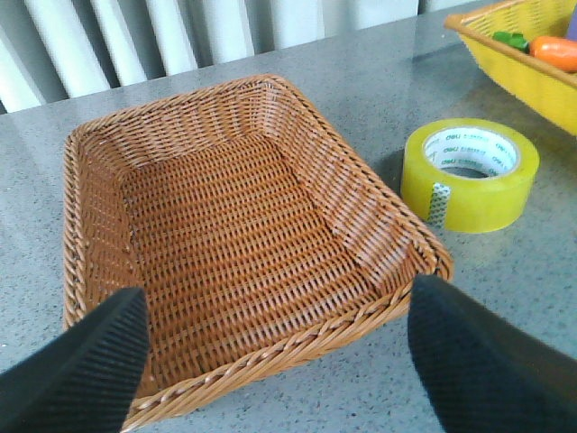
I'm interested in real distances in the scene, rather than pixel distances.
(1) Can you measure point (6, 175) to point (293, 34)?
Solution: 455 mm
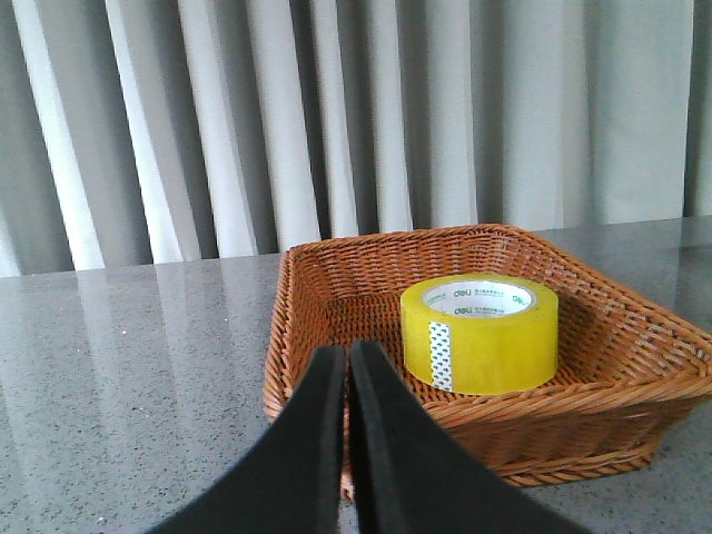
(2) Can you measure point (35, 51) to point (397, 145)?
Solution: 480 mm
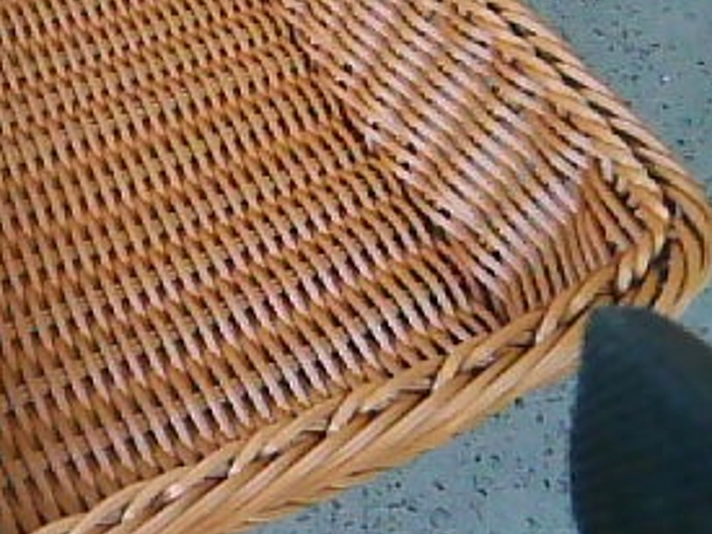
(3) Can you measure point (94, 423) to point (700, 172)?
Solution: 188 mm
